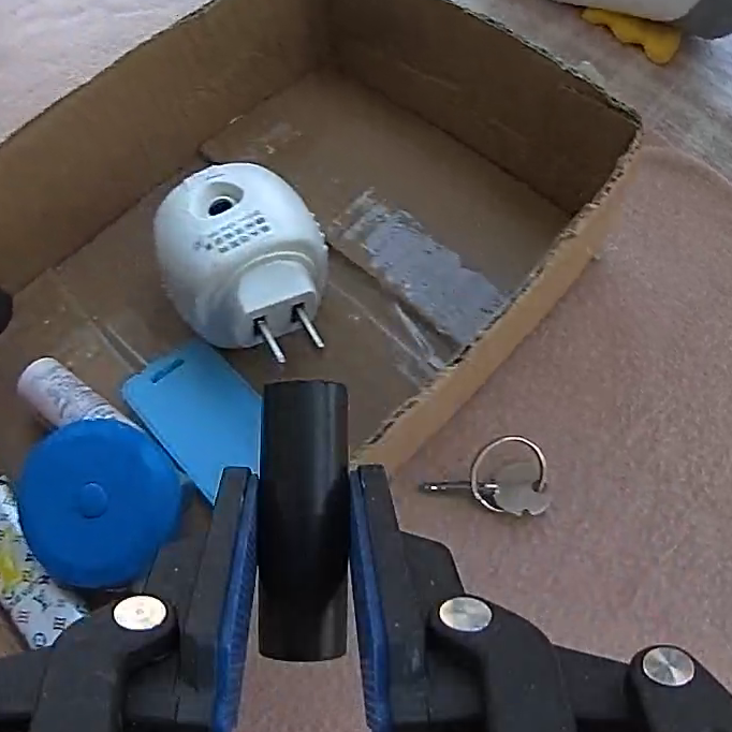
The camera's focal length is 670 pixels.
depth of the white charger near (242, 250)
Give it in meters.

0.191 m.

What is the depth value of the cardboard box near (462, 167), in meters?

0.264 m.

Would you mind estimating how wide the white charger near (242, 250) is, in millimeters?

53 mm.

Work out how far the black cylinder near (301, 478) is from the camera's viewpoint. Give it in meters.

0.117 m.

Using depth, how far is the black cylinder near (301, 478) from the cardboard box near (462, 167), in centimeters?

18.5 cm.

